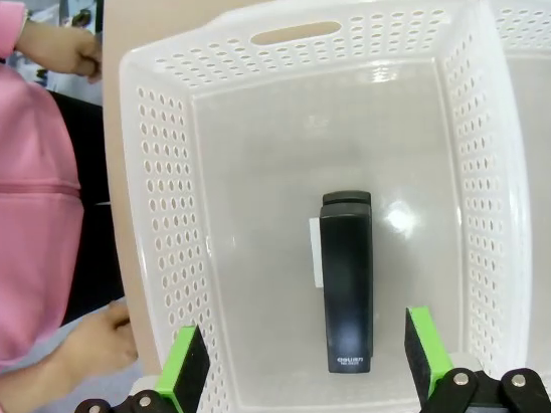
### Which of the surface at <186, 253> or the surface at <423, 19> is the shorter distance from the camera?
The surface at <423, 19>

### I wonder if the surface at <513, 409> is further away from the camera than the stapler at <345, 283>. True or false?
False

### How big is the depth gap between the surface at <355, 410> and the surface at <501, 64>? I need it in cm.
Roughly 9.5 cm

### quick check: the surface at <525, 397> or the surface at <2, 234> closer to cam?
The surface at <525, 397>

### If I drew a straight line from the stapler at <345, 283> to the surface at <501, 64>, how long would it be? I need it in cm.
Roughly 15.0 cm

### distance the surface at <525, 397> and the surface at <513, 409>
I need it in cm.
Roughly 0.5 cm

